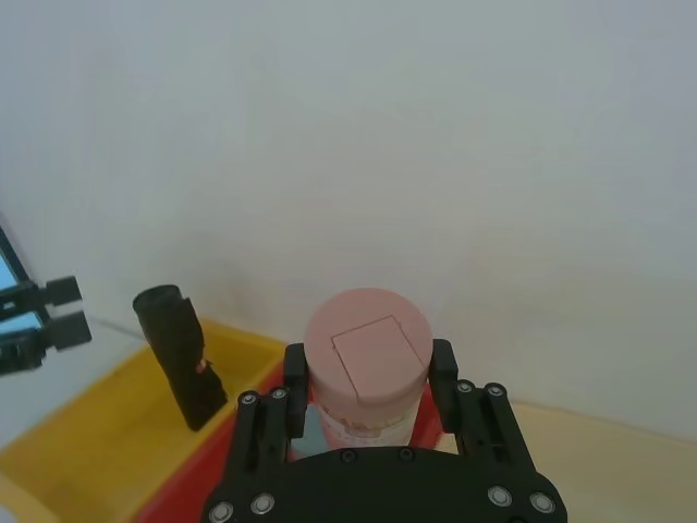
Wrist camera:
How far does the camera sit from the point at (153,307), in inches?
About 14.3 in.
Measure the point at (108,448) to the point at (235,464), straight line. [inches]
I'd say 17.4 in.
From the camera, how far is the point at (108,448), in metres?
Approximately 0.470 m.
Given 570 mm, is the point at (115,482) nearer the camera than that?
yes
